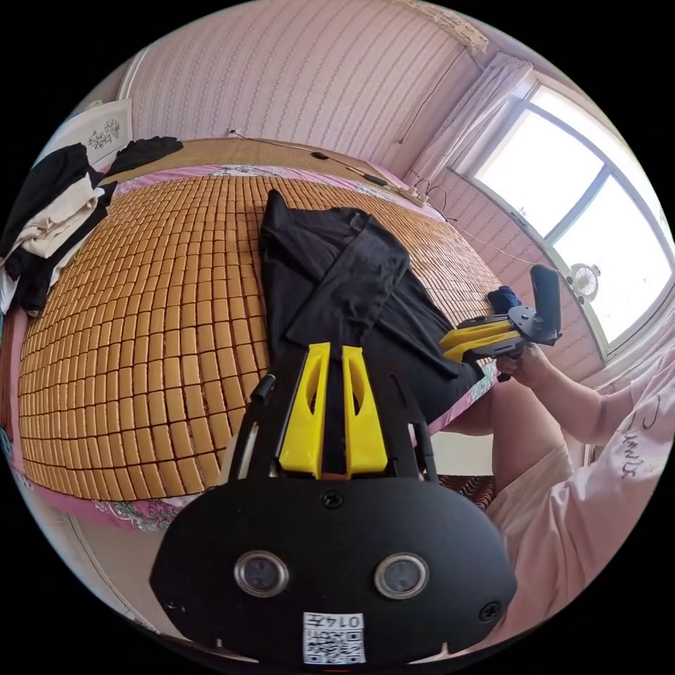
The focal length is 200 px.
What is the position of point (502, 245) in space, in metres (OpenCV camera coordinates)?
(1.364, -0.835, 1.204)

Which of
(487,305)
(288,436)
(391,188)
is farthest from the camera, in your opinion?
(391,188)

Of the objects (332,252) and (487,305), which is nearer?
(332,252)

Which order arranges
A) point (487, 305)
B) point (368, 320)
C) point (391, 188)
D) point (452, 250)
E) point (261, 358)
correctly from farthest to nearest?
point (391, 188) → point (452, 250) → point (487, 305) → point (368, 320) → point (261, 358)

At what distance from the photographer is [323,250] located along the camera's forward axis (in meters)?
0.378

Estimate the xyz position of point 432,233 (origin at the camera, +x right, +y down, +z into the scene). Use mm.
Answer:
(452, -547, 818)

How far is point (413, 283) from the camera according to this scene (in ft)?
1.495

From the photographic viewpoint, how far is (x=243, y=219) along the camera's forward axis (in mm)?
382

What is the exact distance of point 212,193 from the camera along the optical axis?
401 mm

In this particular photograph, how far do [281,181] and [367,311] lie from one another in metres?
0.640

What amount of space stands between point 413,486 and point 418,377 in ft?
1.011

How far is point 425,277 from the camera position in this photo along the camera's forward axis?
1.734 feet

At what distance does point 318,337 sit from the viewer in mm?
296

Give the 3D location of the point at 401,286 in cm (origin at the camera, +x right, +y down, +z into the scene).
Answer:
(14.4, -13.7, 44.0)

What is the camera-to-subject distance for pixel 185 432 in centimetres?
17.2

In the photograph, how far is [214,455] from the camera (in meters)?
0.175

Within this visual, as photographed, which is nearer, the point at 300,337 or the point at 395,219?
the point at 300,337

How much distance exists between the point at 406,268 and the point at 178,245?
1.699ft

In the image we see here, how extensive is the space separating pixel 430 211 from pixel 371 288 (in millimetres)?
1177

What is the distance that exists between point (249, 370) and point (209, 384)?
0.054 meters

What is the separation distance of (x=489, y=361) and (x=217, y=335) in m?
0.631

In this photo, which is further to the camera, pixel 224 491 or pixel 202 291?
pixel 202 291

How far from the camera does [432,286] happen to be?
20.46 inches
